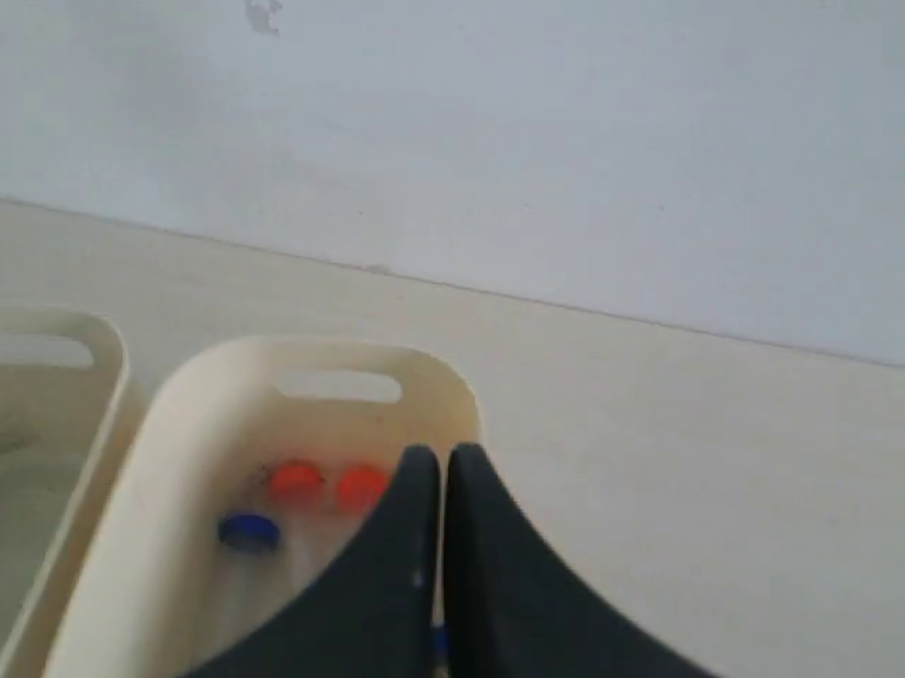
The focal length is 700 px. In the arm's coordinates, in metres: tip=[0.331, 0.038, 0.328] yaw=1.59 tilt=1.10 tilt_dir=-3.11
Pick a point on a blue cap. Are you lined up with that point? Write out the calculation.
Blue cap: pixel (248, 530)
Where the gripper would land if lowered vertically: below the picture
Error right in the picture ≈ -0.129 m
Error up in the picture ≈ 0.143 m
Picture right, in the arm's axes = (cos(yaw), sin(yaw)) = (cos(1.59), sin(1.59)) = (-0.019, 1.000)
Picture up, in the arm's axes = (-sin(yaw), cos(yaw)) = (-1.000, -0.019)
Move = error right · picture right + error up · picture up = -0.129 · (-0.019, 1.000) + 0.143 · (-1.000, -0.019) = (-0.141, -0.132) m
Target = tip + move = (0.331, 0.038) + (-0.141, -0.132) = (0.190, -0.094) m
Distance to move = √((-0.141)² + (-0.132)²) = 0.193 m
Lined up (within 0.02 m)? 0.193 ≥ 0.02, so no
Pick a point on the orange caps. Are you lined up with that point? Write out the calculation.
Orange caps: pixel (294, 480)
Where the gripper would land if lowered vertically: below the picture
Error right in the picture ≈ -0.107 m
Error up in the picture ≈ 0.181 m
Picture right, in the arm's axes = (cos(yaw), sin(yaw)) = (cos(1.59), sin(1.59)) = (-0.019, 1.000)
Picture up, in the arm's axes = (-sin(yaw), cos(yaw)) = (-1.000, -0.019)
Move = error right · picture right + error up · picture up = -0.107 · (-0.019, 1.000) + 0.181 · (-1.000, -0.019) = (-0.179, -0.110) m
Target = tip + move = (0.331, 0.038) + (-0.179, -0.110) = (0.152, -0.072) m
Distance to move = √((-0.179)² + (-0.110)²) = 0.210 m
Lined up (within 0.02 m)? 0.210 ≥ 0.02, so no
